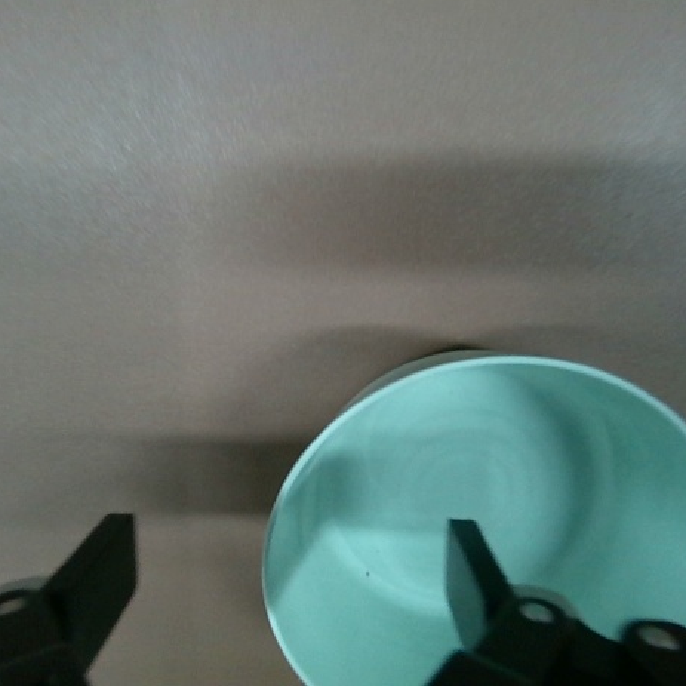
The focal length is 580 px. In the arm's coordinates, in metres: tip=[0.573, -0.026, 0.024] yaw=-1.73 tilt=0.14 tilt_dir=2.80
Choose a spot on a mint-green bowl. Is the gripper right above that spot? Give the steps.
Mint-green bowl: pixel (600, 504)
Spot straight below the gripper: (291, 553)
Gap right in the image: about 0.098 m
Gap up in the image: about 0.003 m
Image right, in the arm's axes = (cos(yaw), sin(yaw)) = (cos(-1.73), sin(-1.73)) = (-0.159, -0.987)
Image up, in the arm's axes = (-sin(yaw), cos(yaw)) = (0.987, -0.159)
Move = gap right * image right + gap up * image up = 0.098 * (-0.159, -0.987) + 0.003 * (0.987, -0.159) = (-0.013, -0.097) m
Target = tip + move = (0.573, -0.026) + (-0.013, -0.097) = (0.560, -0.123) m
Length of the move = sqrt((-0.013)^2 + (-0.097)^2) = 0.098 m
Lined up (within 0.02 m)? 0.098 >= 0.02, so no
